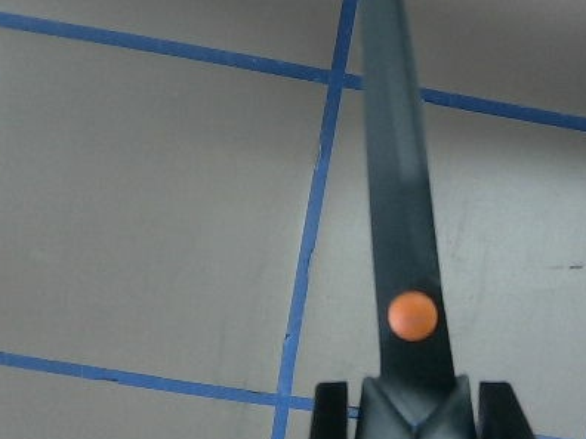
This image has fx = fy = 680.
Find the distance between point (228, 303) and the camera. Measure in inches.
Roughly 20.1 inches.
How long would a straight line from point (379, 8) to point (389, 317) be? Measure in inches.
Roughly 2.6 inches.
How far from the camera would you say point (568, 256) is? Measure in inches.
Roughly 19.0 inches.
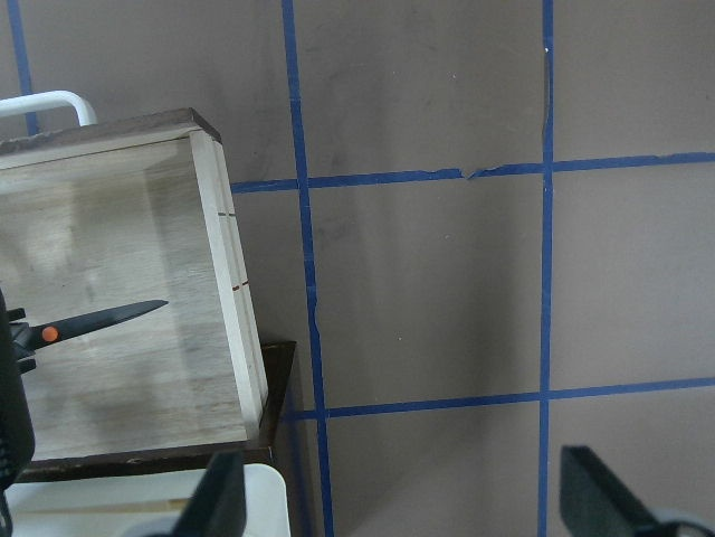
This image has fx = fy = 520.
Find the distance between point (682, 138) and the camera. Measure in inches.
Roughly 20.0 inches.
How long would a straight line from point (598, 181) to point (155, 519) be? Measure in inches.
Roughly 18.6 inches.
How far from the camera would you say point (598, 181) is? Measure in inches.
Roughly 20.2 inches.
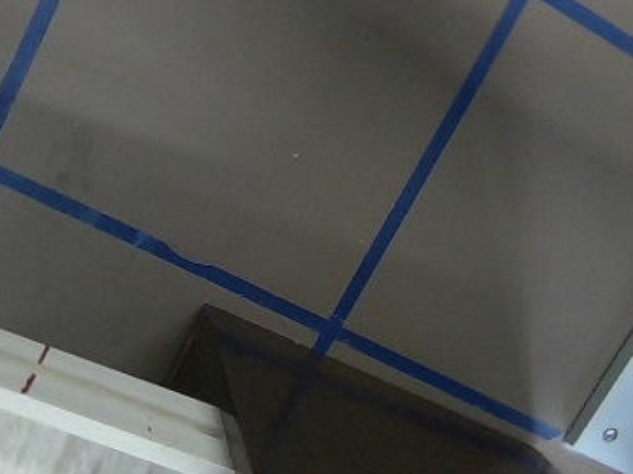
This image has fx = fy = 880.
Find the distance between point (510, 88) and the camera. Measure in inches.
Roughly 21.4 inches.
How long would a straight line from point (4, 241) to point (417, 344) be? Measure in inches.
Roughly 10.6 inches.
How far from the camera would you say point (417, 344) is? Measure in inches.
Roughly 22.8 inches.
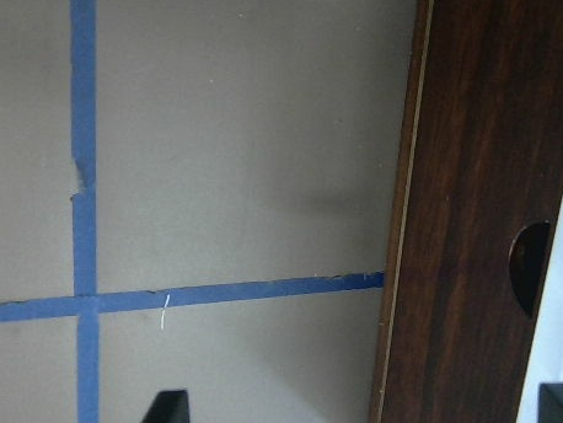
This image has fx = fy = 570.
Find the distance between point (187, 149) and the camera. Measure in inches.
Roughly 10.6 inches.
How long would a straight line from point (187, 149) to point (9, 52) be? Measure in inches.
Roughly 3.3 inches.
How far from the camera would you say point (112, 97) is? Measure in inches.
Roughly 10.0 inches.
